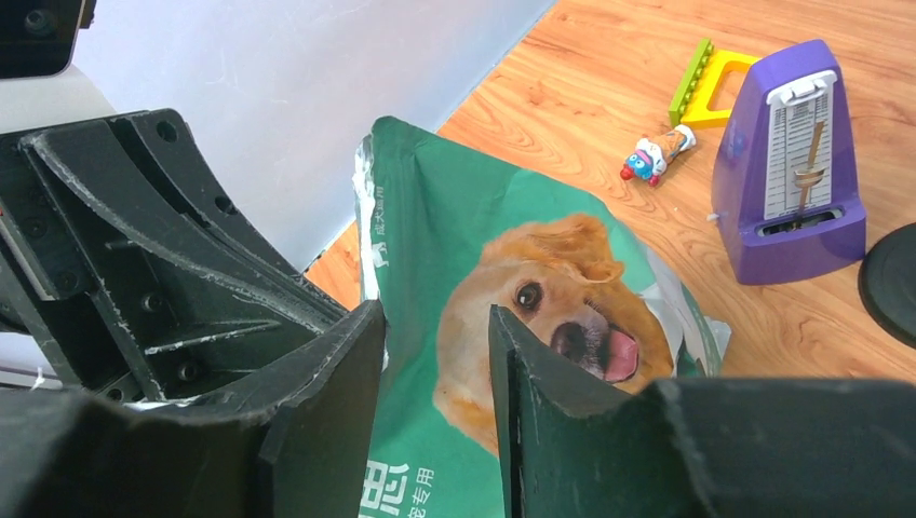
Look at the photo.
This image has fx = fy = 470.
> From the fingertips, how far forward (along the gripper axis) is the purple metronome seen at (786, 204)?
6.6 inches
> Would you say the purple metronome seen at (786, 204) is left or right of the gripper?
Right
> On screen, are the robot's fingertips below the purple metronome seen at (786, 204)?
Yes
